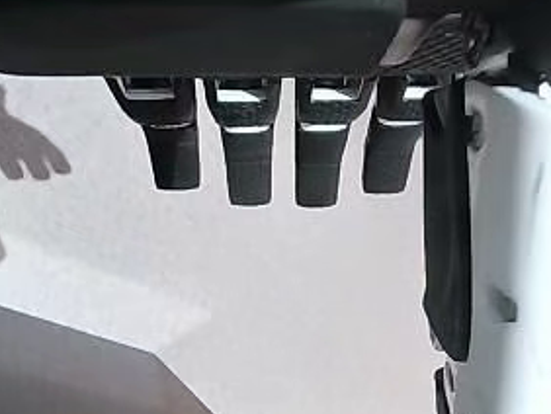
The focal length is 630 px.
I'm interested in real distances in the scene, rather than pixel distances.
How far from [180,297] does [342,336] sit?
9.55 inches

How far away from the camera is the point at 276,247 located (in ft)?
2.36

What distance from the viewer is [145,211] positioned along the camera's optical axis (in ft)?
2.04

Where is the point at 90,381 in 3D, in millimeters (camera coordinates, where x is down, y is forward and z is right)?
(133, 471, -139)

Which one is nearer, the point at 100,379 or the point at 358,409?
the point at 100,379

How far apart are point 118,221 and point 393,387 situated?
1.527 ft

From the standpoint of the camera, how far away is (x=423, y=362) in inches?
34.77

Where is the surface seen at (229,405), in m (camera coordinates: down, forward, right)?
(0.226, 0.701, -0.052)

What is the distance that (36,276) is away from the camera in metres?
0.56

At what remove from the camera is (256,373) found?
2.354ft

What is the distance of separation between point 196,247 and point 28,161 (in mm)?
187

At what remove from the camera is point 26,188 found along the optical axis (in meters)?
0.56

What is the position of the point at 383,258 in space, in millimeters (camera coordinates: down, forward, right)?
(69, 822, 145)

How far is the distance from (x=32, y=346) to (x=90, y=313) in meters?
0.11

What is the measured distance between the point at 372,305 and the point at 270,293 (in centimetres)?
16.8

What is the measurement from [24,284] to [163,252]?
135 mm

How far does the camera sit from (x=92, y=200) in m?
0.59

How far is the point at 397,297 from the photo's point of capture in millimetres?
843

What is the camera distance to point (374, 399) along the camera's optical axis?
0.83 metres
